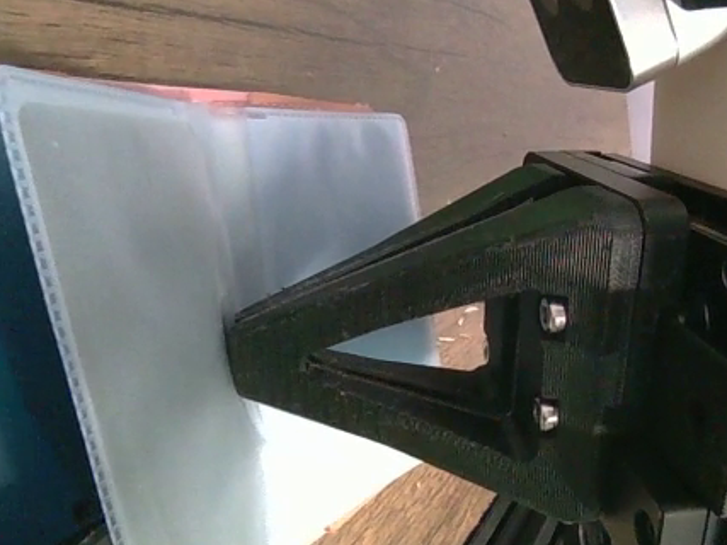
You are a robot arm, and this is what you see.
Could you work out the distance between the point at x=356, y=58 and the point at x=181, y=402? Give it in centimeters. Approximately 12.6 centimeters
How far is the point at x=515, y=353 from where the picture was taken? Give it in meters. Approximately 0.143 meters
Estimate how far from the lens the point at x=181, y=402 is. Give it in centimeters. Approximately 11.5 centimeters
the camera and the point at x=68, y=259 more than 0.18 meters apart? No
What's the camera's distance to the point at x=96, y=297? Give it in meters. Approximately 0.098 meters
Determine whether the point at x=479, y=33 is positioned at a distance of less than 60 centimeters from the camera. Yes
